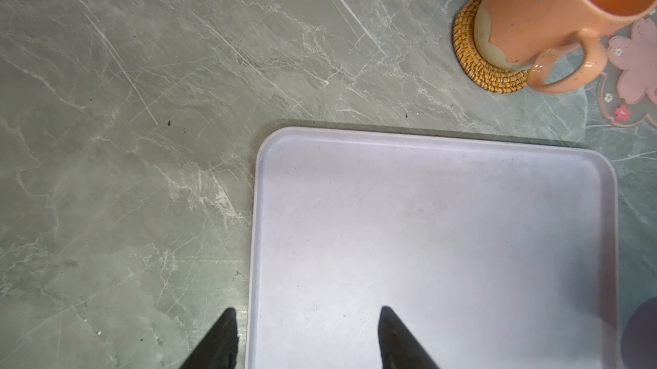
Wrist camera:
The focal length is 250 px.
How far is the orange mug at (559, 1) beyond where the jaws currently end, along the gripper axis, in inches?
I'd say 6.2 inches.

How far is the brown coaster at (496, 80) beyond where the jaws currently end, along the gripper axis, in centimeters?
22.4 centimeters more.

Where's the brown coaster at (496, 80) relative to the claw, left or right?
Confirmed: right.

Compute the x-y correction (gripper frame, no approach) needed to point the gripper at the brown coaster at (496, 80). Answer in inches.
It's 7.9 inches right and 2.1 inches up.

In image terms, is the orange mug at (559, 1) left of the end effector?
no

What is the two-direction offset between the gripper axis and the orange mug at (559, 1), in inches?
It's 7.2 inches right and 4.5 inches up.

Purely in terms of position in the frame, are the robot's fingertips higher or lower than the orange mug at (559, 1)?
In the frame, the robot's fingertips appear lower than the orange mug at (559, 1).

